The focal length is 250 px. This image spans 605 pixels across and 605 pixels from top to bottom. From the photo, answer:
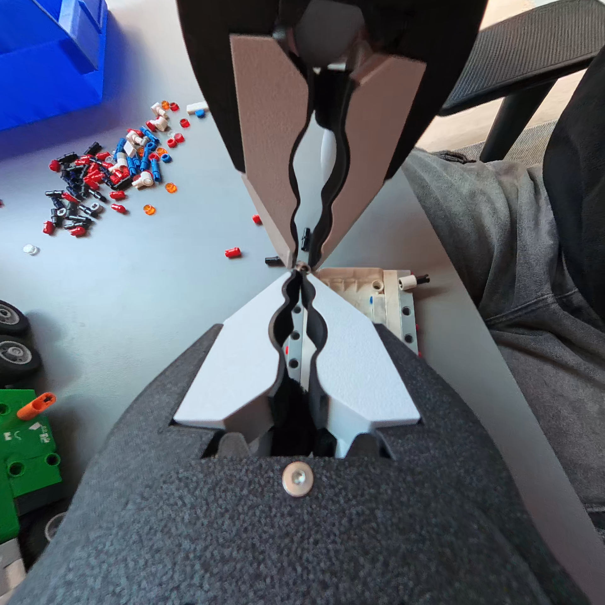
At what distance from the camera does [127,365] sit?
6.39 inches

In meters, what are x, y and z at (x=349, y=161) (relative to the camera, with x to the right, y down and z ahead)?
(0.020, -0.059, 0.106)

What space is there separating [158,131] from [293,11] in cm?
21.8

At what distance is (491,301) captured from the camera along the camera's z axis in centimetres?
31.6

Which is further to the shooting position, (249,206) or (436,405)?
(249,206)

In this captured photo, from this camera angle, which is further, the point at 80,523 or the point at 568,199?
the point at 568,199

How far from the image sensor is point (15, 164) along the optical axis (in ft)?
0.782

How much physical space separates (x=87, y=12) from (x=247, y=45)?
30.3 centimetres

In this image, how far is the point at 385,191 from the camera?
0.184m

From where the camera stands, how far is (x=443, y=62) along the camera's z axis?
0.281 ft

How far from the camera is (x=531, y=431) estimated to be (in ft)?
0.417

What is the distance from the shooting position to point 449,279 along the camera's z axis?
6.19 inches

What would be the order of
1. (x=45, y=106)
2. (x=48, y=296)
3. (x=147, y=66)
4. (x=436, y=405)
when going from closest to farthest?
(x=436, y=405) < (x=48, y=296) < (x=45, y=106) < (x=147, y=66)

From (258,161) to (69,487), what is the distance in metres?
0.199

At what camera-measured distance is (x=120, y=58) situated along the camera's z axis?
27.8 centimetres

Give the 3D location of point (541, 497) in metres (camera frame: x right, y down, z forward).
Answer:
(0.111, 0.091, 0.118)

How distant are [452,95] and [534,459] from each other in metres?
0.340
